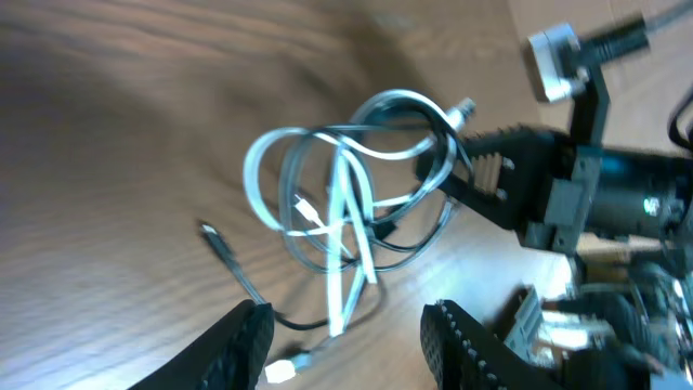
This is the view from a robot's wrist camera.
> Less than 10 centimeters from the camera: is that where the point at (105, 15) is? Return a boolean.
false
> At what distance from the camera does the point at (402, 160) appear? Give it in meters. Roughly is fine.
0.41
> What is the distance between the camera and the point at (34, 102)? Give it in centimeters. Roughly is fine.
19
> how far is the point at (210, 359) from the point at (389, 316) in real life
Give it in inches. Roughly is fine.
12
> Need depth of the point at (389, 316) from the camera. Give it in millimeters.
349
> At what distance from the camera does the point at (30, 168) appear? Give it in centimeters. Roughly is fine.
18
